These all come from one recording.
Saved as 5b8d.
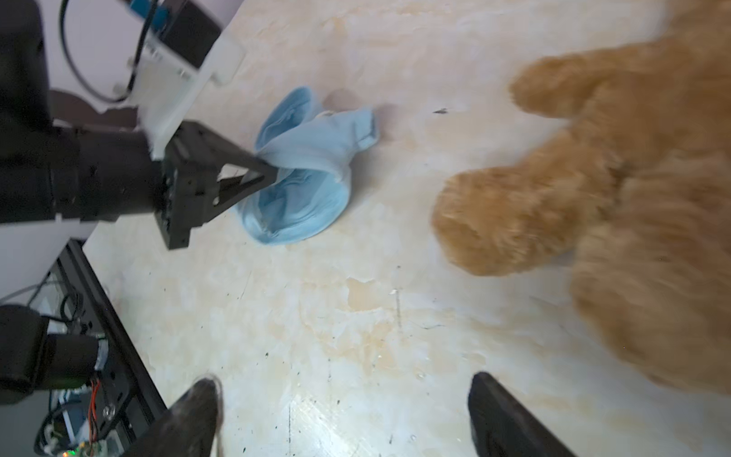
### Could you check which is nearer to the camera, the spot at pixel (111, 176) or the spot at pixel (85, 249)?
the spot at pixel (111, 176)

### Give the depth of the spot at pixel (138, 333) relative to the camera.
approx. 15.4 inches

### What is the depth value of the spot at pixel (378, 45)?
approx. 15.5 inches

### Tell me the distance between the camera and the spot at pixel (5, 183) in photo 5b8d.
approx. 5.8 inches

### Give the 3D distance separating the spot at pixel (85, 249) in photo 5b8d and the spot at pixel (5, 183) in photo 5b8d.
approx. 19.9 inches

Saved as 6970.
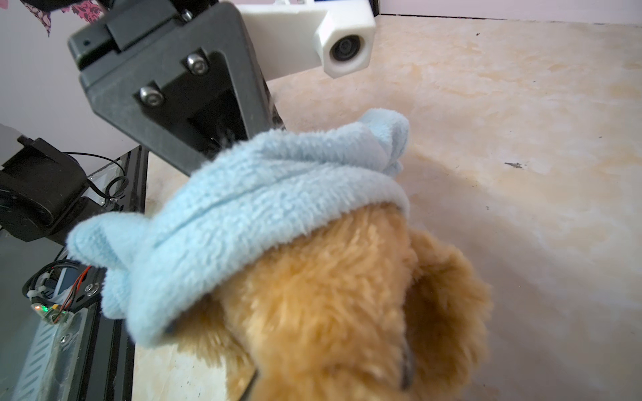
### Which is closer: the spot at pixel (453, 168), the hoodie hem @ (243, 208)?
the hoodie hem @ (243, 208)

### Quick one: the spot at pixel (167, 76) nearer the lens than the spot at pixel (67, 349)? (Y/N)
Y

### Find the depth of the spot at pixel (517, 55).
approx. 13.0 inches

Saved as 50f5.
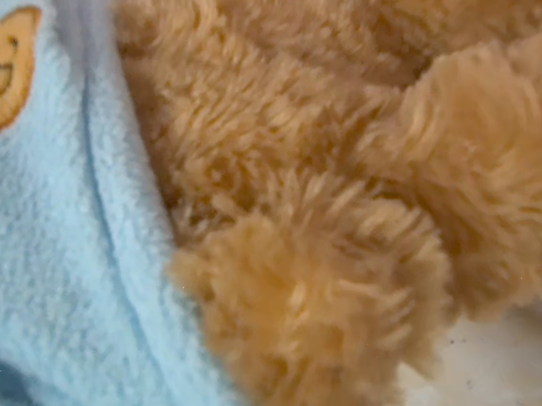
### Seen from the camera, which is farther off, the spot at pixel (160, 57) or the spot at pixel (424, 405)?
the spot at pixel (424, 405)

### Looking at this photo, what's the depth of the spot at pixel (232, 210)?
approx. 3.8 inches

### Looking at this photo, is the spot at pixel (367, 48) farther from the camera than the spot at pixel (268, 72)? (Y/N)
Y

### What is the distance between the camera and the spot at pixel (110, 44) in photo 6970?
approx. 3.6 inches

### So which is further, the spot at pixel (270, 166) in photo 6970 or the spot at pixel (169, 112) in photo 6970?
the spot at pixel (169, 112) in photo 6970

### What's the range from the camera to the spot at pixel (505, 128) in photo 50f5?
approx. 3.5 inches

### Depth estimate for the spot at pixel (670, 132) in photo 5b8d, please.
approx. 6.8 inches

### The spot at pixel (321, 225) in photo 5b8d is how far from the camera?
approx. 12.7 inches

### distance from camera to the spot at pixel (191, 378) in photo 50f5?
approx. 3.3 inches

